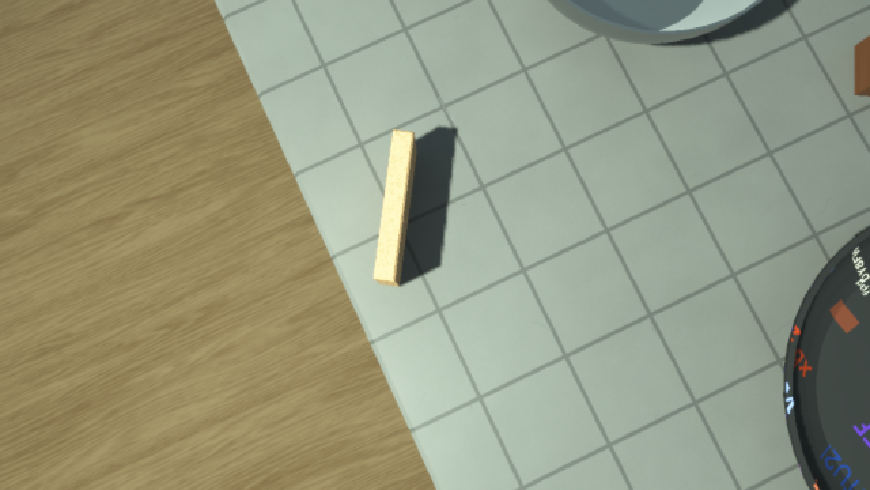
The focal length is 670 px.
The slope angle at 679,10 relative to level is 1 degree.
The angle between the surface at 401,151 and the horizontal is 1 degree.
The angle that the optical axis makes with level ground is 82 degrees.
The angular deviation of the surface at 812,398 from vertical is 68 degrees.
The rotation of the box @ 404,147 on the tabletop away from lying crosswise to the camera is 83 degrees.
